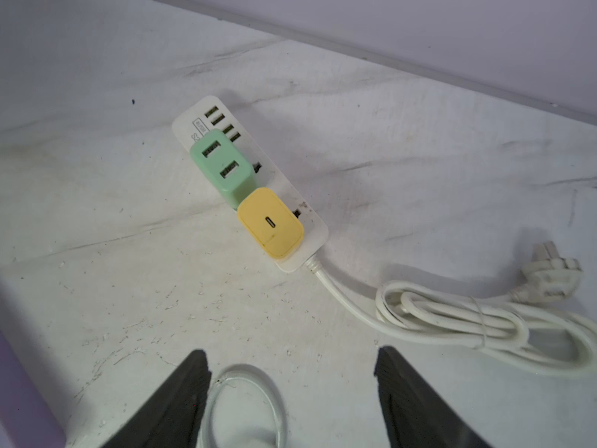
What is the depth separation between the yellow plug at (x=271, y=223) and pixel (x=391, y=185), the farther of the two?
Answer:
8.6 centimeters
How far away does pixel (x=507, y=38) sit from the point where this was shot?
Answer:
24.5 centimeters
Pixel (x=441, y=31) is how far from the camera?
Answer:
25.5 centimeters
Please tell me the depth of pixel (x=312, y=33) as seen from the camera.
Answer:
28.6 centimeters
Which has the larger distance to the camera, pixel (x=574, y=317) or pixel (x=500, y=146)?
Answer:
Pixel (x=500, y=146)
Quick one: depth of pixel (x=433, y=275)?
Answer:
23.0 centimeters
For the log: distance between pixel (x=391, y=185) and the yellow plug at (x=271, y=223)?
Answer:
14.1 centimeters
